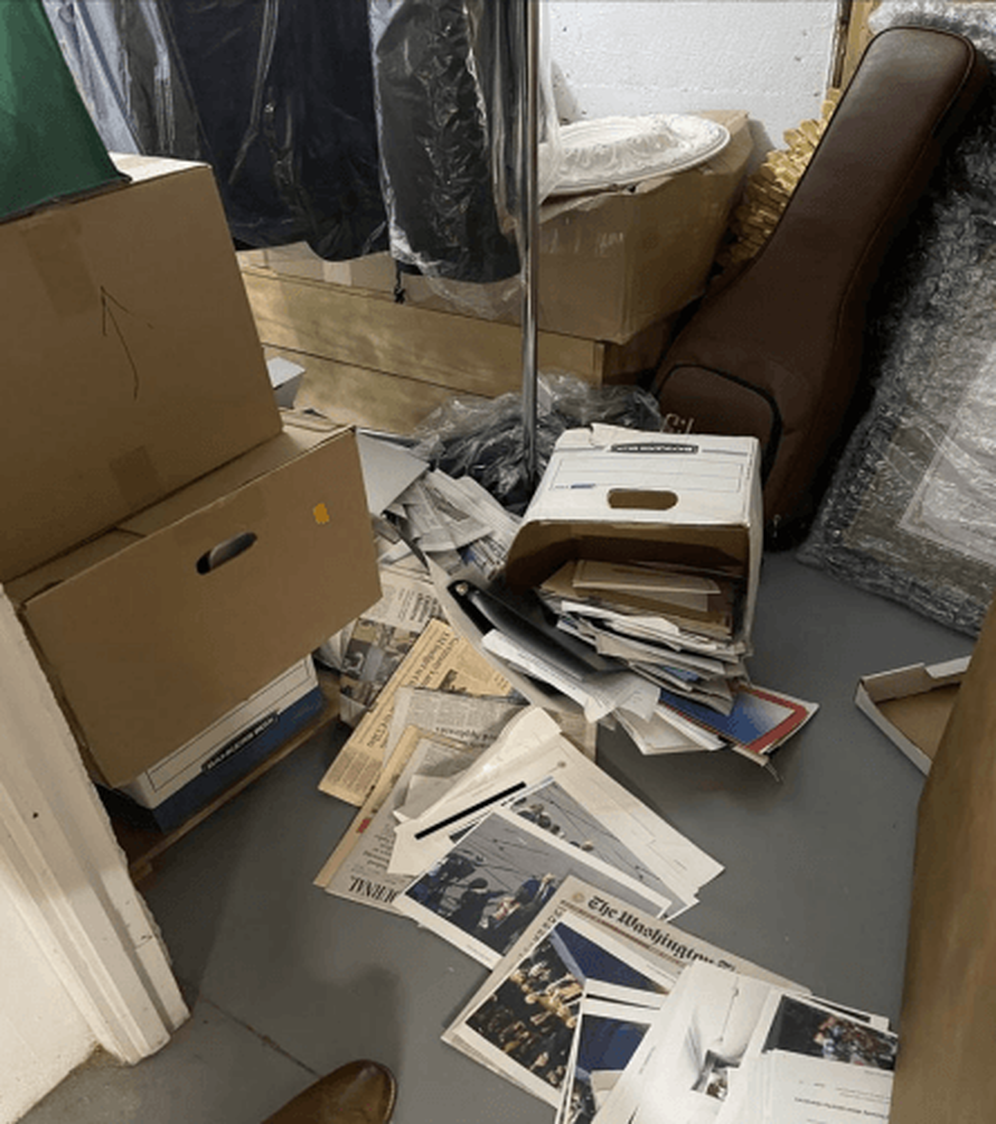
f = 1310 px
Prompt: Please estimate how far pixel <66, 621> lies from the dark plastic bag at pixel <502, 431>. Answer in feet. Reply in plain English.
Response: A string stretched from pixel <66, 621> to the dark plastic bag at pixel <502, 431> would measure 3.1 feet.

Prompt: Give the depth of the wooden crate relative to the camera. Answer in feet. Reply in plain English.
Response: The camera's distance to the wooden crate comes out to 7.4 feet.

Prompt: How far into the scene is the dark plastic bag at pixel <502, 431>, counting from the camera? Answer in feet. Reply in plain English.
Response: The dark plastic bag at pixel <502, 431> is at a depth of 7.0 feet.

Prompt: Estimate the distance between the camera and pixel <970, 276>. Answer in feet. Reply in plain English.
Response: Relative to the camera, pixel <970, 276> sits at a depth of 6.1 feet.

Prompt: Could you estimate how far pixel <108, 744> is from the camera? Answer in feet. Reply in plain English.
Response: From the lens, pixel <108, 744> is about 4.7 feet away.

